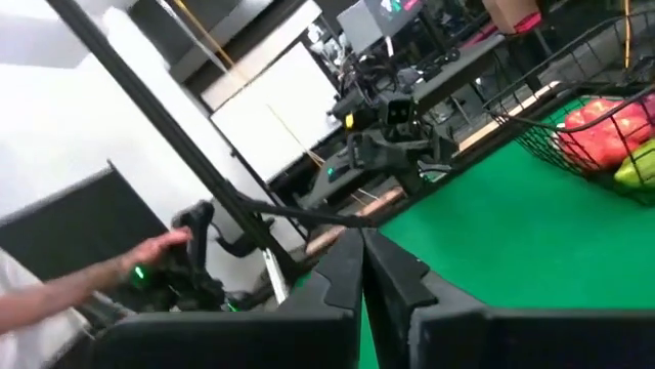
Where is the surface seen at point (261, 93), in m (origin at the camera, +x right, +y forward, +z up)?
(-0.746, 3.445, 0.948)

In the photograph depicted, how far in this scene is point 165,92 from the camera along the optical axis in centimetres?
331.4

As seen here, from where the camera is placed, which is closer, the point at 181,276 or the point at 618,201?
the point at 618,201

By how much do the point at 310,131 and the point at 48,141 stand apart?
7.073 ft

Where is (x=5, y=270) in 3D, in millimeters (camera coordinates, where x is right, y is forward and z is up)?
(-1673, 1682, -432)

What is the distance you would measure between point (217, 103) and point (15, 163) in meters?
1.849

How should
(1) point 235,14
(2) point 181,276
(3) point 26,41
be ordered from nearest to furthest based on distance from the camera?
(2) point 181,276
(3) point 26,41
(1) point 235,14

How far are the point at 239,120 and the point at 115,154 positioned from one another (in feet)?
4.047

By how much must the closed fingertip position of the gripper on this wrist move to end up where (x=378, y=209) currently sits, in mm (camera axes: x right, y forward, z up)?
(103, 732, -43)

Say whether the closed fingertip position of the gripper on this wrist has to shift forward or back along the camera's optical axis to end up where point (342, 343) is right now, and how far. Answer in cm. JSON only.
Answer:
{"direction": "back", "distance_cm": 7.3}

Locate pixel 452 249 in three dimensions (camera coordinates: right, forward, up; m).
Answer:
(0.185, 0.514, -0.099)

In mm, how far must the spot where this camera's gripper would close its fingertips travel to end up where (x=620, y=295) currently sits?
315

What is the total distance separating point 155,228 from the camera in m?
2.407

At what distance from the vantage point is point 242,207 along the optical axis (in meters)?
0.783

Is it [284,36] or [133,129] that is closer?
[133,129]

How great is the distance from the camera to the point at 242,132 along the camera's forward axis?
11.624 feet

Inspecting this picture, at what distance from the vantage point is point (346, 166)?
3.924 ft

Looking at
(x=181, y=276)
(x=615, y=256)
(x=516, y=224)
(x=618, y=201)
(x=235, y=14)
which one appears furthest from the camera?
(x=235, y=14)

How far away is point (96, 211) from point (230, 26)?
221.2cm

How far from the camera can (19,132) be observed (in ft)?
7.114

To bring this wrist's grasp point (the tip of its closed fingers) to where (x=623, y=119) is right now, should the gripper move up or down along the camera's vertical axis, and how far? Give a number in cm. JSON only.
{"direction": "up", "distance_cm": 9.2}

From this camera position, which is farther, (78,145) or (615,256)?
(78,145)

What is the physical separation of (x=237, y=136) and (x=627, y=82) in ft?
11.116

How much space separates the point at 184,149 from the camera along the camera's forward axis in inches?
29.47

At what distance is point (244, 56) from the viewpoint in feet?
11.478

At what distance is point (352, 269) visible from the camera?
7.5cm

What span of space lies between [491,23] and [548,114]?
8.244 feet
